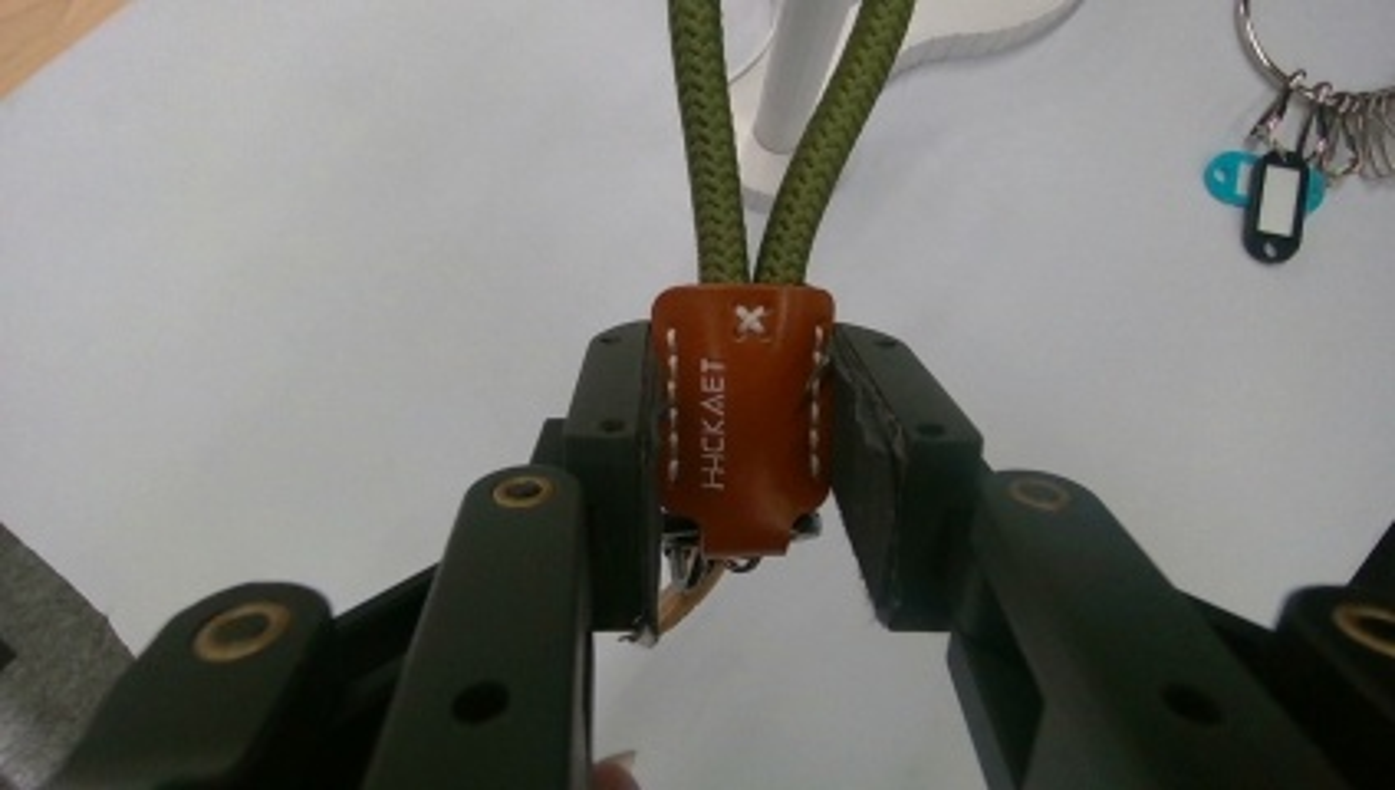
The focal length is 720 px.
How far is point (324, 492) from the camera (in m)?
0.258
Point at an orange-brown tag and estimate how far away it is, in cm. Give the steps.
Position in the image: (741, 337)
Opposite edges: (741, 288), (741, 554)
Apparent size = 554 - 288 = 266 px
True size ≈ 4.0 cm
Depth = focal length * true size / apparent size = 720 * 4.0 / 266 = 10.8 cm
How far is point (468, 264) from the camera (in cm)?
27.5
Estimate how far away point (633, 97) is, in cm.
28.9
